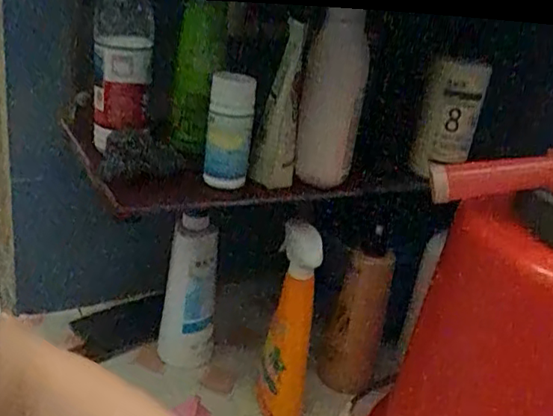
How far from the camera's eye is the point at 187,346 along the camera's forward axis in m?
0.84

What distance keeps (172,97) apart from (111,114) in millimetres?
74

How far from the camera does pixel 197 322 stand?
82.4 cm

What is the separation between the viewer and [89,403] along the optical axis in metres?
0.31

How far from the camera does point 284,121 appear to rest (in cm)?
61.7

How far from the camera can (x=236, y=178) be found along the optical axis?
0.64 m

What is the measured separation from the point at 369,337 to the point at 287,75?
42.0 cm

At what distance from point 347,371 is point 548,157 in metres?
0.44

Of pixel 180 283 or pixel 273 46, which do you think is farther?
pixel 180 283

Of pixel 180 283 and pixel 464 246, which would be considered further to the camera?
pixel 180 283

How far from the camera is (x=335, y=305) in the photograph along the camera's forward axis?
32.73 inches

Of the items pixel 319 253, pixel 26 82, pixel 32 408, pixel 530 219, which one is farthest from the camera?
pixel 26 82

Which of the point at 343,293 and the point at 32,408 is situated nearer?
the point at 32,408

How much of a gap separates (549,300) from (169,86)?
1.530ft

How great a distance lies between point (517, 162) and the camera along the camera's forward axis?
22.81 inches

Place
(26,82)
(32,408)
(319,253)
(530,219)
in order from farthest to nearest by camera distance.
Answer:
(26,82)
(319,253)
(530,219)
(32,408)

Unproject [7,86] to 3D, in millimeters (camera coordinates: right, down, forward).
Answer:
(-354, -160, 777)

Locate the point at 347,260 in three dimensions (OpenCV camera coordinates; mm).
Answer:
(95, 70, 782)

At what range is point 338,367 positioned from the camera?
874 mm

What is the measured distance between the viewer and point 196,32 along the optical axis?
660 mm

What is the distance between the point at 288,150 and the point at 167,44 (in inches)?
7.84

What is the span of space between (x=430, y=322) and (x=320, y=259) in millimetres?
182

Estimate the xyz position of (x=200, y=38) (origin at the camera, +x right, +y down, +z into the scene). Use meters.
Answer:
(-0.084, -0.188, 0.655)
